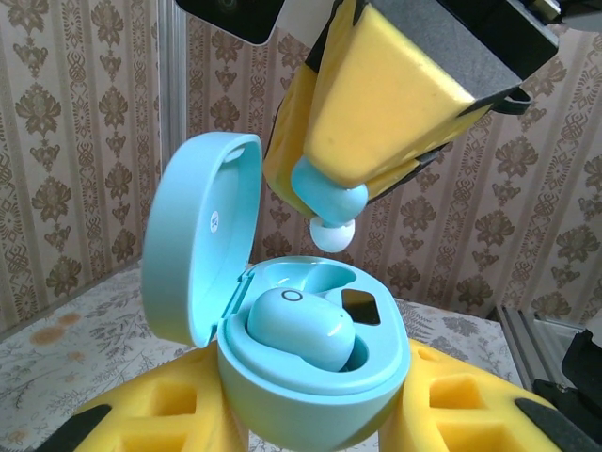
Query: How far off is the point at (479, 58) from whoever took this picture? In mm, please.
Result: around 97 millimetres
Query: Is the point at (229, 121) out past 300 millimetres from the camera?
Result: yep
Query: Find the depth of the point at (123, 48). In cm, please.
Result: around 64.3 centimetres
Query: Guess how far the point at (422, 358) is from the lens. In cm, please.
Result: around 7.7 centimetres
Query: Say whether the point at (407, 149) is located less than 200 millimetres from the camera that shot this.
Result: yep
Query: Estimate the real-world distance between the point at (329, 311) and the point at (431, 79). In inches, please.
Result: around 2.2 inches
